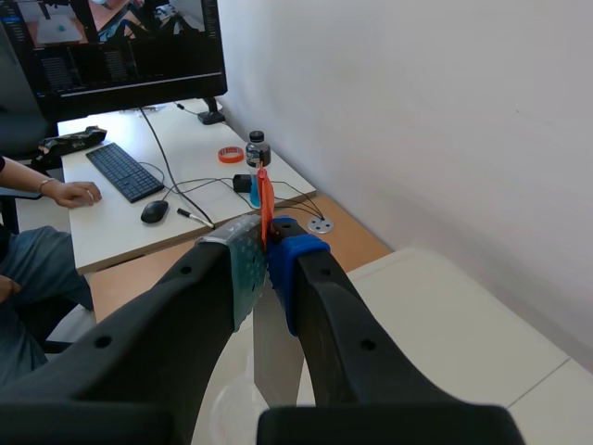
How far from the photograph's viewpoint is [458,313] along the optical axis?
1.744ft

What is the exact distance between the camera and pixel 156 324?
7.1 centimetres

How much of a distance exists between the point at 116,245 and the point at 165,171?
1.191ft

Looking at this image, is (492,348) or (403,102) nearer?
(492,348)

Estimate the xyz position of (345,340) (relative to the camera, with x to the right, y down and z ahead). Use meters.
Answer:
(0.008, 0.022, 0.067)

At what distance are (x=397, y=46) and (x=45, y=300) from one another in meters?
1.228

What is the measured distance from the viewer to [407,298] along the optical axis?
55.3 centimetres

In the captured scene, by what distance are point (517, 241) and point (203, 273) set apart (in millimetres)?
684

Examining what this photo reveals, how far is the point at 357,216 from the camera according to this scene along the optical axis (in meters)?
1.045

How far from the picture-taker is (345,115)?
3.101 ft

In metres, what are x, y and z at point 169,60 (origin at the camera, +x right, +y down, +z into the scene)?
(-0.445, -0.537, 1.206)

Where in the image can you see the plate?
(237, 413)

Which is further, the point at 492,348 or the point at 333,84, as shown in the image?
the point at 333,84

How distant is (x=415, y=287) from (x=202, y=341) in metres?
0.527

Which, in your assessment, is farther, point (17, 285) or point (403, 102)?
point (17, 285)

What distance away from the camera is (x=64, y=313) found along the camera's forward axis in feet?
3.864

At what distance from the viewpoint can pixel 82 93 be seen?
1.140 meters

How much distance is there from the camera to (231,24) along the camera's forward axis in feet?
4.471

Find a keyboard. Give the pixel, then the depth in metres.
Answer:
[125, 171], 1.205 metres
